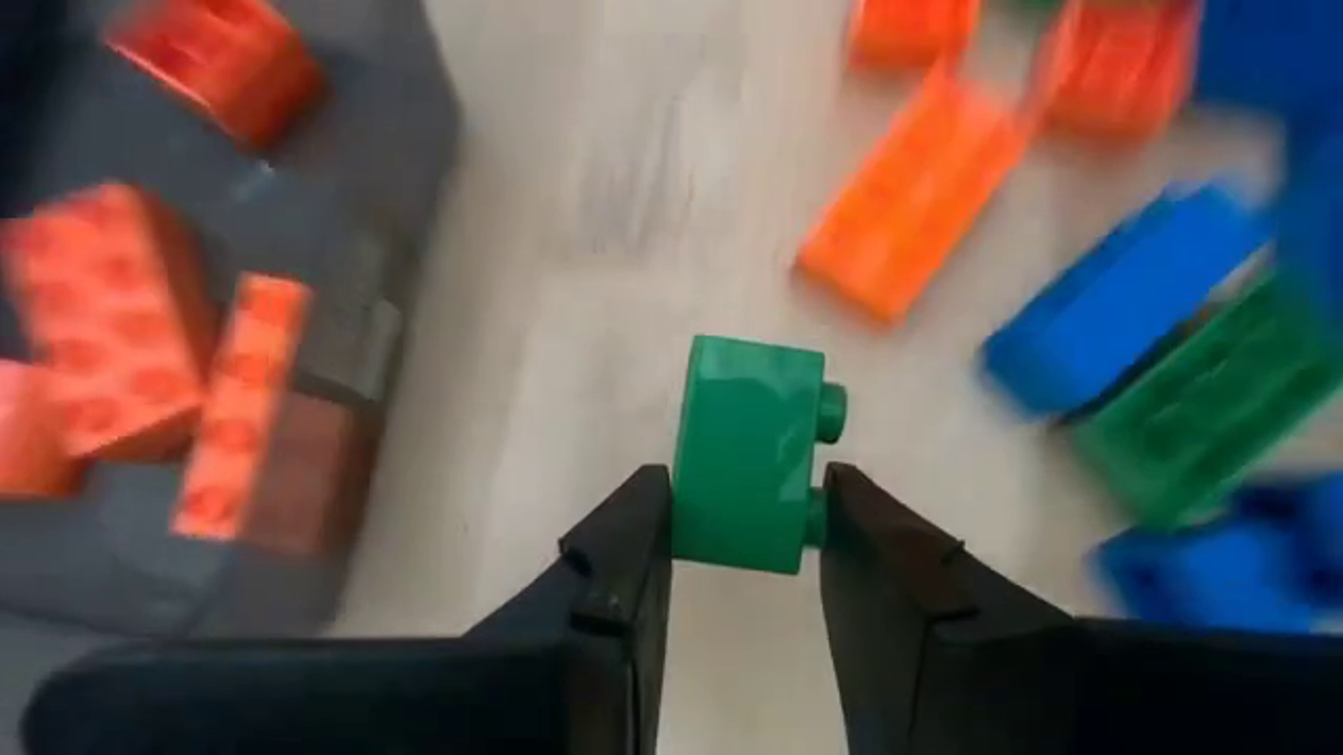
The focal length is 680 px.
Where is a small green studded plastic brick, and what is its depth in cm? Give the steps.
Pixel: (762, 407)
Endpoints: (740, 567), (773, 347)
Size in pixels = sqrt((773 - 740)^2 + (567 - 347)^2) = 222 px
True size: about 3.1 cm
Depth = focal length * true size / size in pixels = 680 * 3.1 / 222 = 9.5 cm
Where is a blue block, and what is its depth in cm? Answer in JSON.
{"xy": [1205, 577], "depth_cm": 15.0}
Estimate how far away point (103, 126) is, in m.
0.201
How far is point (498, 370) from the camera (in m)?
0.190
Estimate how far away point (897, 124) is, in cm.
18.0
